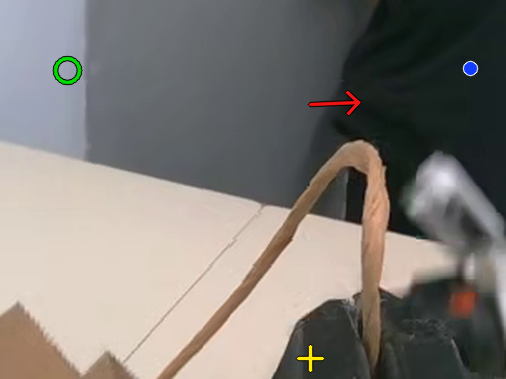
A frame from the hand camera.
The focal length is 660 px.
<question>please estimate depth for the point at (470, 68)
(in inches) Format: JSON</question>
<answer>{"result_in": 34.2}</answer>
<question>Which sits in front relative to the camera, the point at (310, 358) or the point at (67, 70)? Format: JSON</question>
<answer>{"result": "point at (310, 358)"}</answer>
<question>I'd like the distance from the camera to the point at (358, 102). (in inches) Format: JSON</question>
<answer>{"result_in": 34.7}</answer>
